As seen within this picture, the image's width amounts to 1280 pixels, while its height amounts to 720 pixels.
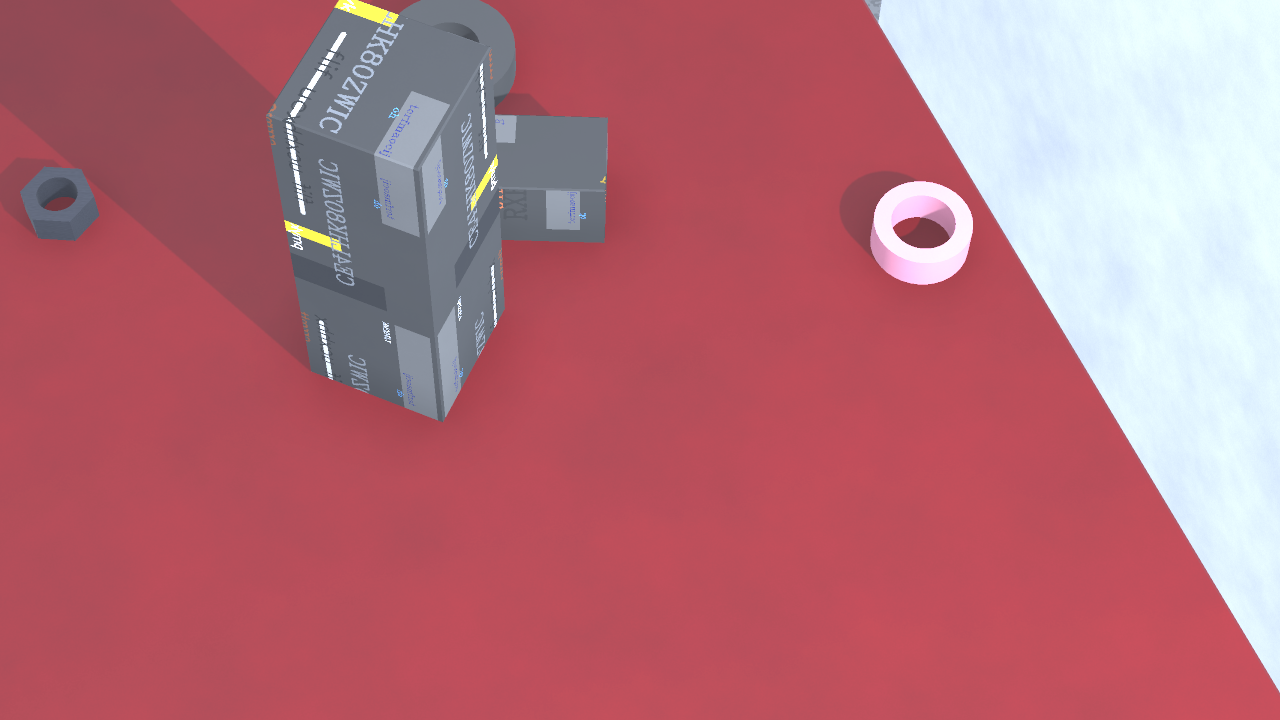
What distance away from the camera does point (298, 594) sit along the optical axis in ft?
3.838

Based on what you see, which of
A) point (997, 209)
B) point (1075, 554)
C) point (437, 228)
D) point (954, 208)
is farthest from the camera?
point (997, 209)

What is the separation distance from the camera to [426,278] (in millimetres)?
1112

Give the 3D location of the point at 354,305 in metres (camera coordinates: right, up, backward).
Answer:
(-0.130, 0.025, -1.159)

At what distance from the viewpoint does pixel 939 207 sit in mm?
1273

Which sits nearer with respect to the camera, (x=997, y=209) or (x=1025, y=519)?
(x=1025, y=519)

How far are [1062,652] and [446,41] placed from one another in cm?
39.2

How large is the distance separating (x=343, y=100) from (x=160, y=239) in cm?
24.5

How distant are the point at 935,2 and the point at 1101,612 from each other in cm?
57.7

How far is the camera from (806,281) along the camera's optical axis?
4.149 feet

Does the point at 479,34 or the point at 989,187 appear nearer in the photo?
the point at 479,34

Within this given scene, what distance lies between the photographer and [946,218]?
1.275 metres

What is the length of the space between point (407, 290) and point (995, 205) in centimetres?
62.7

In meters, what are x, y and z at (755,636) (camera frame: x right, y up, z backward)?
(0.053, -0.126, -1.163)

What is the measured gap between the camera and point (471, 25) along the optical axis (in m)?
1.321

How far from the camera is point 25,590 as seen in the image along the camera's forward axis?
1.168 meters

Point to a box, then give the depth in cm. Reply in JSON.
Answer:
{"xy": [552, 177], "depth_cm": 123.9}

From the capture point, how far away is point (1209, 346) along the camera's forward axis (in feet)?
4.670
